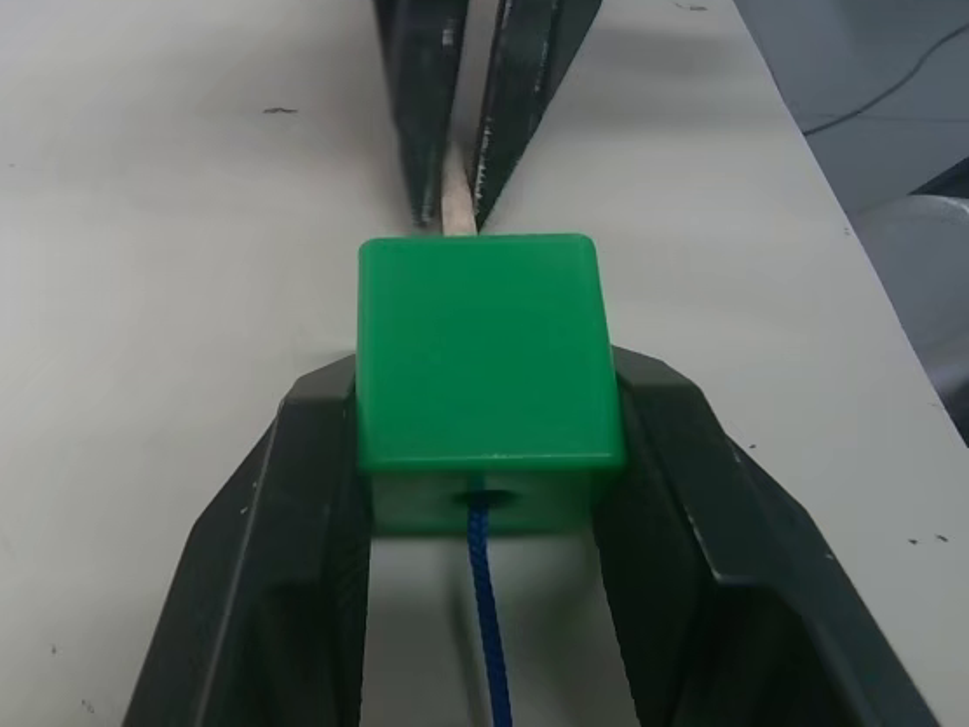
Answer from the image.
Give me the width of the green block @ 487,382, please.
2.8 centimetres
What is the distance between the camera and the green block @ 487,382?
7.4 centimetres
